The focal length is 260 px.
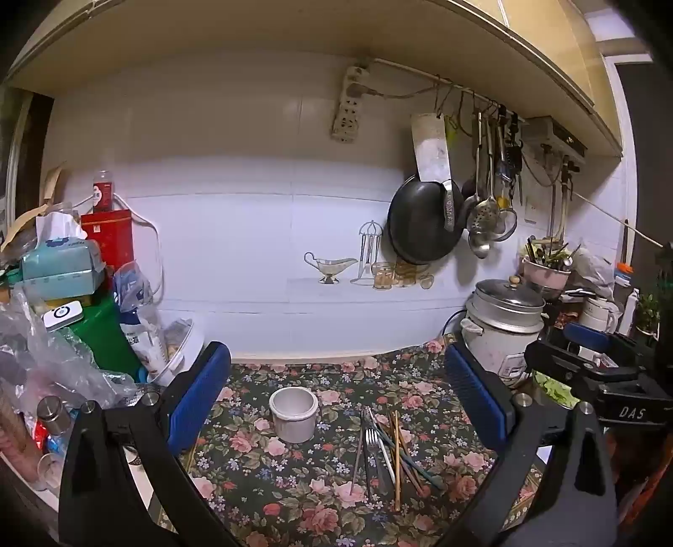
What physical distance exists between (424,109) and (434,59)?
17.0 centimetres

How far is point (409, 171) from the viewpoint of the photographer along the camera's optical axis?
61.7 cm

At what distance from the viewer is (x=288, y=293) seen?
639 mm

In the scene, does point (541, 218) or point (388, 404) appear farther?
point (541, 218)

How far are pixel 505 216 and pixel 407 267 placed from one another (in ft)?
1.11

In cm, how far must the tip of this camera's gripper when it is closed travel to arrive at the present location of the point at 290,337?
57.4

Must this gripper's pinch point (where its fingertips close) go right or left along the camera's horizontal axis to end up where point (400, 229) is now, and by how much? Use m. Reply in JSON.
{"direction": "right", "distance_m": 0.148}

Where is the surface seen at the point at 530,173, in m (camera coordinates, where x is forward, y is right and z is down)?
(0.704, 0.710, -0.358)

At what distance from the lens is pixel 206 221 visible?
1.795ft

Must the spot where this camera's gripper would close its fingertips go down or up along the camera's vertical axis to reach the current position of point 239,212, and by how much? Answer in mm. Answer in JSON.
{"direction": "up", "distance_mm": 171}

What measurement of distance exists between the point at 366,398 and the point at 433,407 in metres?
0.17

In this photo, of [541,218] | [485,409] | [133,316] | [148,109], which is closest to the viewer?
[485,409]

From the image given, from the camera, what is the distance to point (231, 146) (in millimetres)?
512

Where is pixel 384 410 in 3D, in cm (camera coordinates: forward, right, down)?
(54.6, 11.2, 33.3)

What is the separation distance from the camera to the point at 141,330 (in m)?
0.41

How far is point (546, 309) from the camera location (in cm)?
62.4

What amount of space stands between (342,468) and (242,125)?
0.76 metres

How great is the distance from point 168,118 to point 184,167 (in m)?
0.15

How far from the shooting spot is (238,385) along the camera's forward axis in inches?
23.10

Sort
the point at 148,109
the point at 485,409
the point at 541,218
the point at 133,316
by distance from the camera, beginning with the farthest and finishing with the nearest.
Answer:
the point at 541,218 > the point at 148,109 > the point at 133,316 > the point at 485,409

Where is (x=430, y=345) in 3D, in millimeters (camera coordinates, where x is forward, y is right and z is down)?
(695, 269, 215)

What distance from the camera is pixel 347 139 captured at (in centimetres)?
55.6

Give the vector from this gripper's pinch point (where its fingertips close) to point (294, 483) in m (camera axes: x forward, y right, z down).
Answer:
(0.207, -0.076, 0.341)

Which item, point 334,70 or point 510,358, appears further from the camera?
point 510,358

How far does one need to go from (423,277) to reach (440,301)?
108mm

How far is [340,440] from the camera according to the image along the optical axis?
453mm

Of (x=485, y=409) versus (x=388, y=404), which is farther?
(x=388, y=404)
